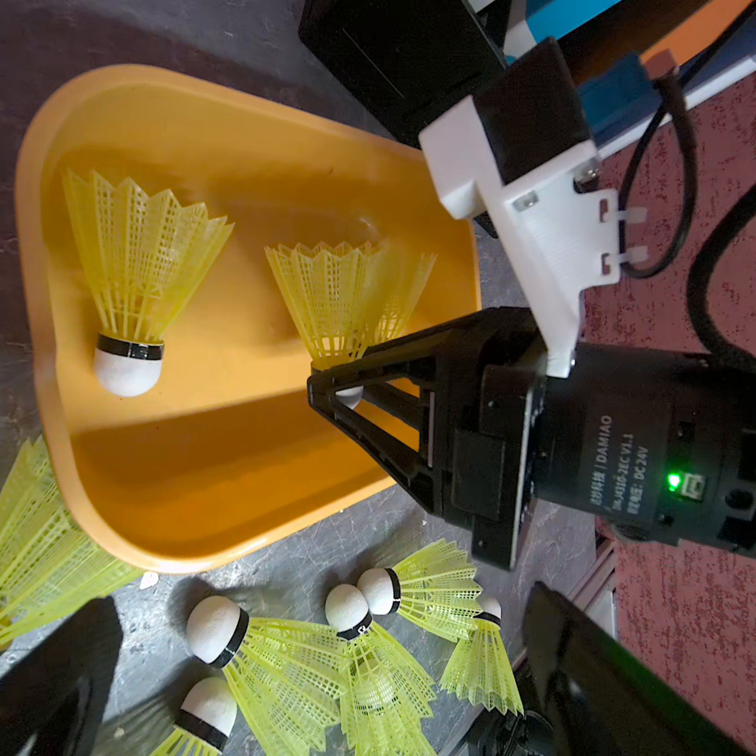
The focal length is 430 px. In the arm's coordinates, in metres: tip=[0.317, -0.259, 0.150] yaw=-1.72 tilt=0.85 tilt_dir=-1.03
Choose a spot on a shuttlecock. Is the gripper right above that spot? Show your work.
Shuttlecock: pixel (150, 245)
Where the gripper would land: (172, 525)
Gap right in the picture ≈ -0.010 m
Gap up in the picture ≈ 0.098 m
Picture right, in the arm's axes = (cos(yaw), sin(yaw)) = (cos(-1.72), sin(-1.72)) = (-0.149, -0.989)
Picture up, in the arm's axes = (-sin(yaw), cos(yaw)) = (0.989, -0.149)
Move = gap right · picture right + gap up · picture up = -0.010 · (-0.149, -0.989) + 0.098 · (0.989, -0.149) = (0.098, -0.005) m
Target = tip + move = (0.317, -0.259) + (0.098, -0.005) = (0.415, -0.264) m
Distance to move = √(0.098² + (-0.005)²) = 0.098 m
Lined up (within 0.02 m)? 0.098 ≥ 0.02, so no
